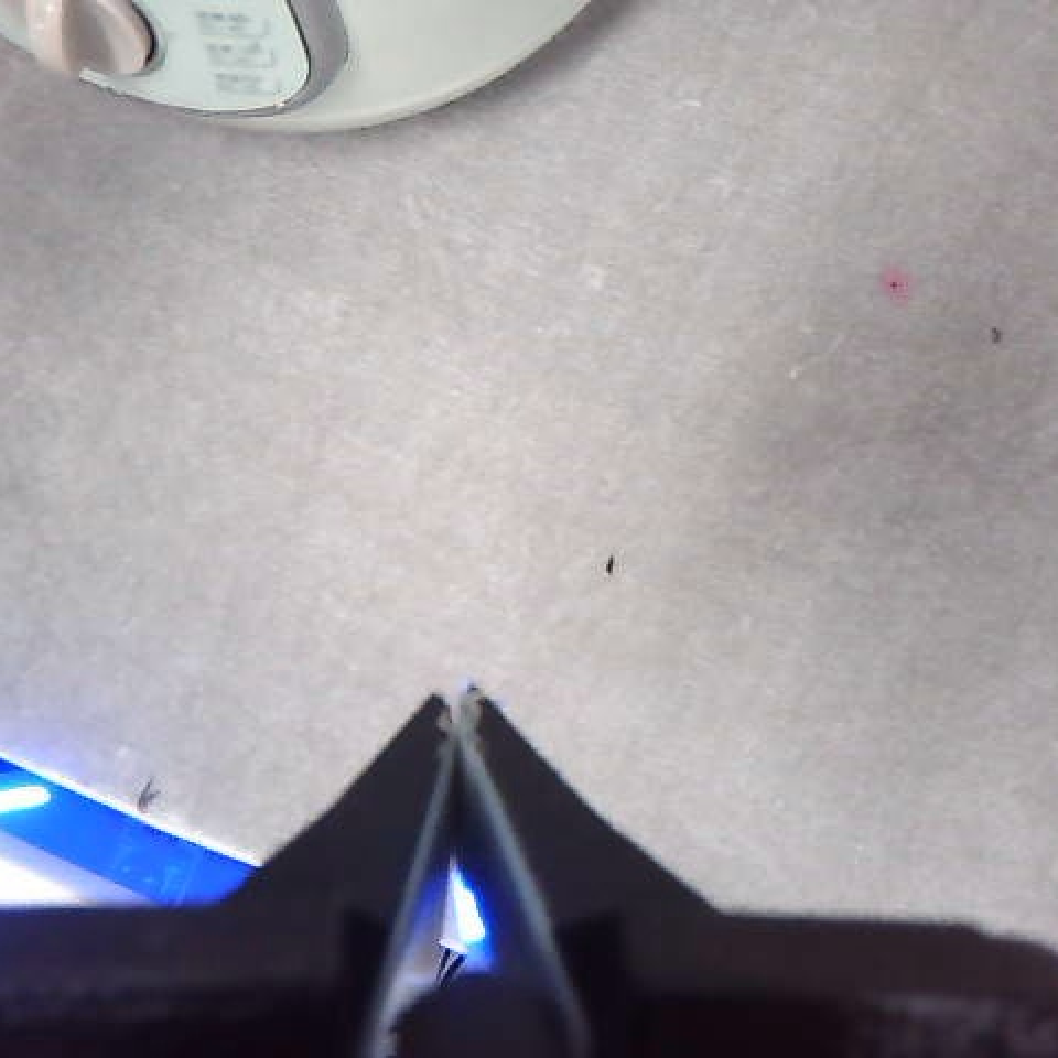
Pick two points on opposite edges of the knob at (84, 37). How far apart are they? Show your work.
Physical size: about 3.0 cm
Endpoints: (29, 37), (150, 37)
Apparent size = 150 - 29 = 121 px
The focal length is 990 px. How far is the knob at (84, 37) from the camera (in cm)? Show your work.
Distance = focal length * physical size / apparent size = 990 * 3.0 / 121 = 24.5 cm
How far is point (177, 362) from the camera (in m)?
0.329
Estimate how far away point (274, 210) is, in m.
0.334
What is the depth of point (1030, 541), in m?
0.327
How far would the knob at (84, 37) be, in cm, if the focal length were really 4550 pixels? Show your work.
Distance = focal length * physical size / apparent size = 4550 * 3.0 / 121 = 112.8 cm
